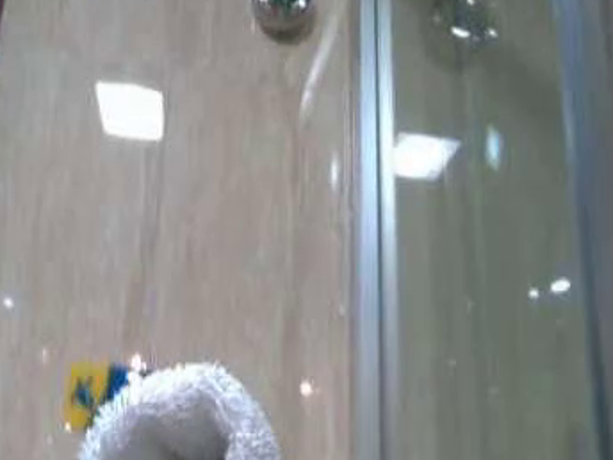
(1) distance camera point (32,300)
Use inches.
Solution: 26.8
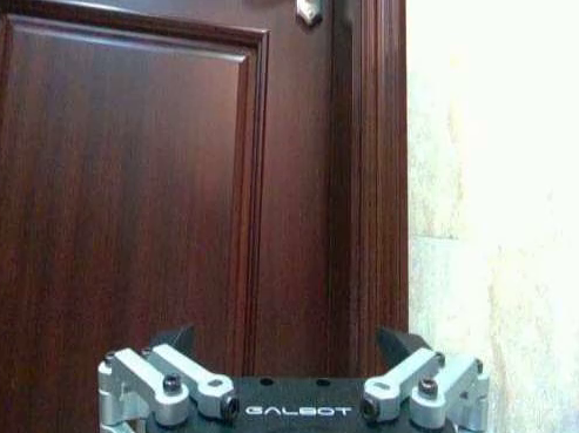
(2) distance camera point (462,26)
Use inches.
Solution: 24.4
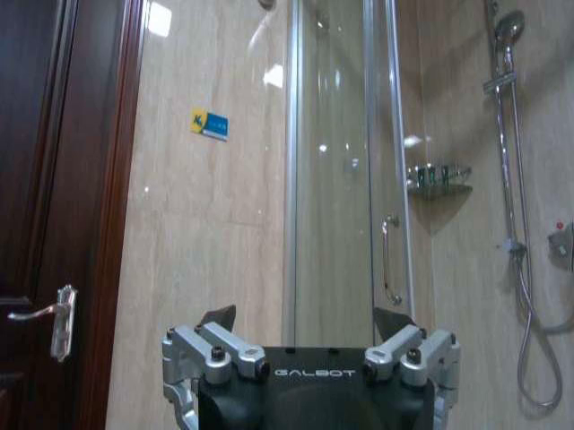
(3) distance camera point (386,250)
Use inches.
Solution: 27.4
